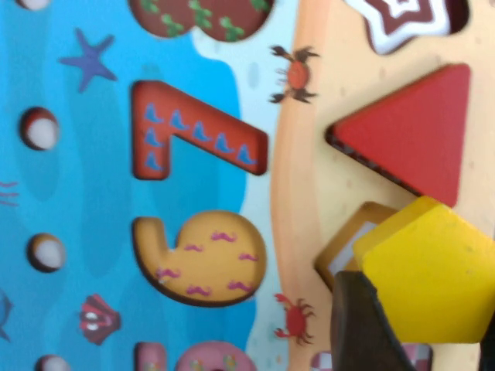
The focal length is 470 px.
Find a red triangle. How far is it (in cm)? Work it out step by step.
Location: (417, 139)
Endpoints: (337, 121), (464, 135)
Span in the image = sqrt((464 - 337)^2 + (135 - 121)^2) = 128 px
True span ≈ 3.2 cm
Distance from the camera = focal length * true span / span in the image = 470 * 3.2 / 128 = 11.8 cm
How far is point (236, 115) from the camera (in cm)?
12.7
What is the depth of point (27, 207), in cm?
13.6
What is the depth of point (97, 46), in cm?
12.7
